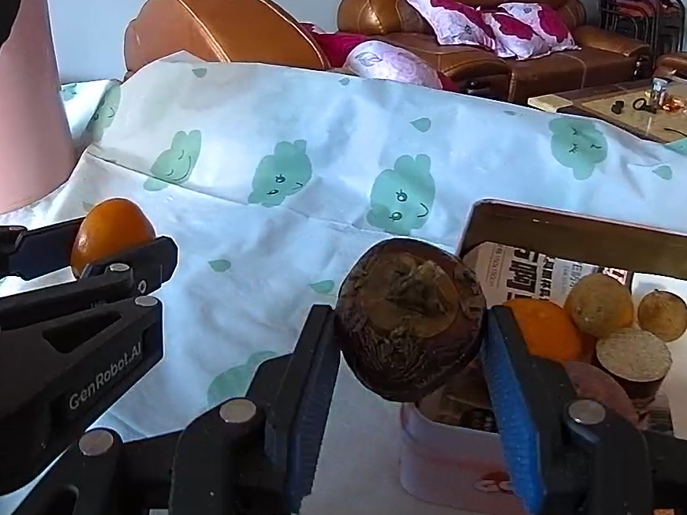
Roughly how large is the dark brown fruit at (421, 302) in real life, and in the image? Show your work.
True span: about 3.8 cm
Endpoints: (353, 371), (462, 262)
Apparent span = sqrt((462 - 353)^2 + (371 - 262)^2) = 154 px
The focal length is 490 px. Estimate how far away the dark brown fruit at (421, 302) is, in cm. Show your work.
Depth = focal length * true span / apparent span = 490 * 3.8 / 154 = 12.1 cm
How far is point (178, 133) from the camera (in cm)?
37.1
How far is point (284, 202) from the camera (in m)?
0.324
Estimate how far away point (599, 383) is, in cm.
14.3
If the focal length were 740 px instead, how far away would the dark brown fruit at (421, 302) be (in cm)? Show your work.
Depth = focal length * true span / apparent span = 740 * 3.8 / 154 = 18.3 cm
